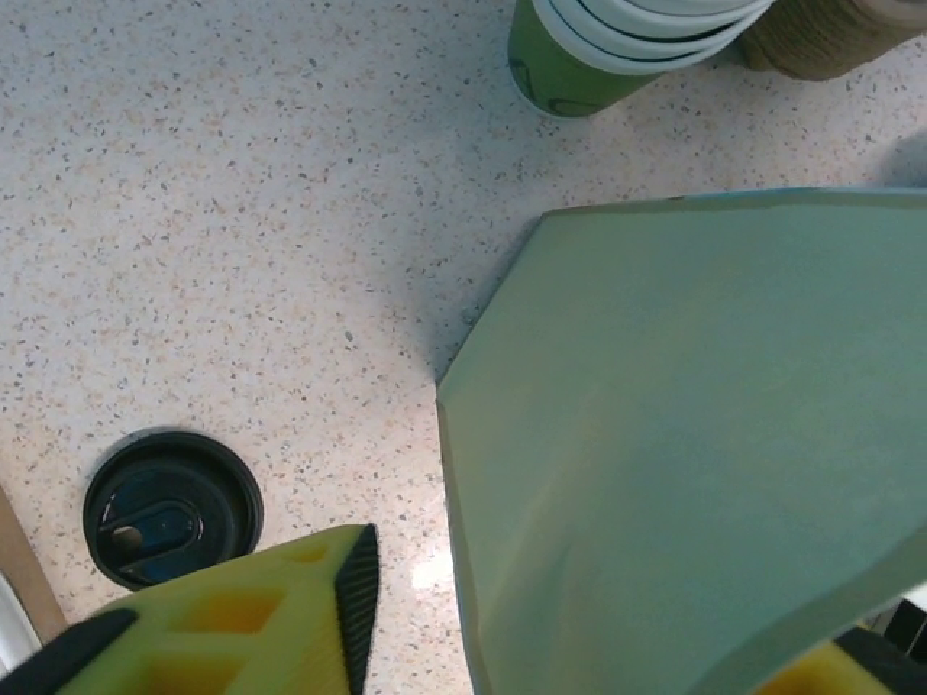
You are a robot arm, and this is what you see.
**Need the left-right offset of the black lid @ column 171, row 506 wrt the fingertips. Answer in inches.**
left: 6.0 inches

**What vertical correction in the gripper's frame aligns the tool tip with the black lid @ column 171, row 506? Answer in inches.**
down: 5.1 inches

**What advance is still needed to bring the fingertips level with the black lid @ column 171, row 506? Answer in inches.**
5.8 inches

